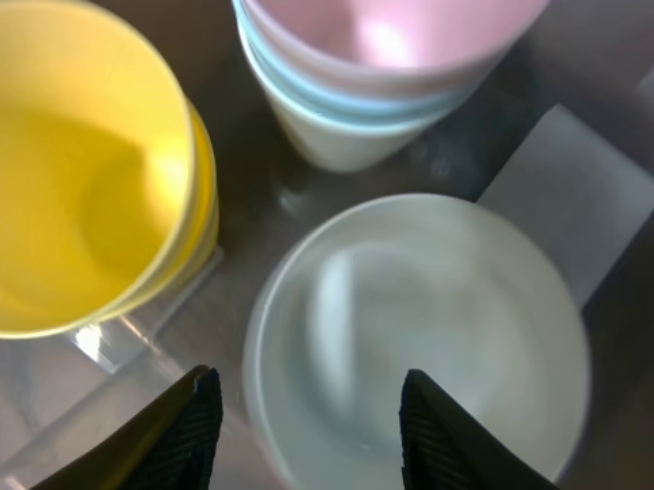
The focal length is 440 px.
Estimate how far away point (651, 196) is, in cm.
21.9
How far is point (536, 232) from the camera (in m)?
0.214
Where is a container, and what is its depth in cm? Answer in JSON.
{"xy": [473, 340], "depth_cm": 20.1}
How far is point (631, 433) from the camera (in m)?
0.209
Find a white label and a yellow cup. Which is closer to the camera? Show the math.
White label: at (568, 178), depth ≈ 21.7 cm
Yellow cup: at (25, 178), depth ≈ 14.2 cm
Depths: 14.2 < 21.7
Closer to the camera: yellow cup
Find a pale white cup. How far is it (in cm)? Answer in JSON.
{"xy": [418, 355], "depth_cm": 20.2}
